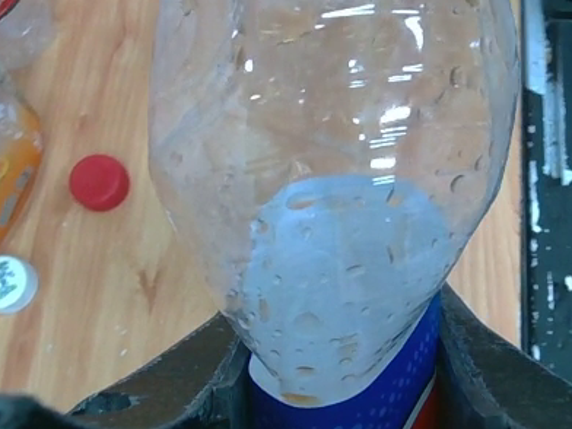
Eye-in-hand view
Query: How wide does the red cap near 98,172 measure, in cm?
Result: 3.3 centimeters
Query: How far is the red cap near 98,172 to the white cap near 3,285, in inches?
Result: 3.0 inches
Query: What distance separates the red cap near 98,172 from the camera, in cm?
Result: 35.5 centimeters
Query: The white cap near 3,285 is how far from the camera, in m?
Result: 0.334 meters
